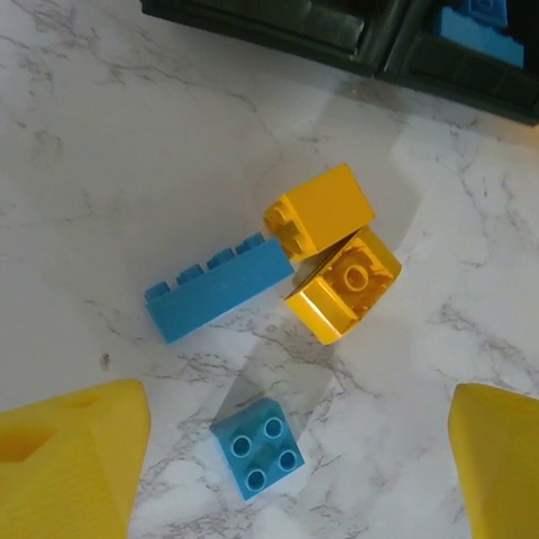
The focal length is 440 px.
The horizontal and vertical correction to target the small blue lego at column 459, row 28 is 91 millimeters to the right and 69 millimeters up.
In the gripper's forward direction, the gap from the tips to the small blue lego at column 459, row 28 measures 223 millimeters.
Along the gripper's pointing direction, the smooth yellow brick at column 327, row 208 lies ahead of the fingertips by 128 millimeters.
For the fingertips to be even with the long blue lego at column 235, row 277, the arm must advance 93 millimeters.
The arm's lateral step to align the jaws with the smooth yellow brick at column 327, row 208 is 12 millimeters to the right.
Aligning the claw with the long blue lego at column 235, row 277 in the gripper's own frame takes 28 millimeters to the left and 24 millimeters down.
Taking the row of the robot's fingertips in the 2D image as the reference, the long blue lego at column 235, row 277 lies above it.
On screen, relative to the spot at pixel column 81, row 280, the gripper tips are lower.
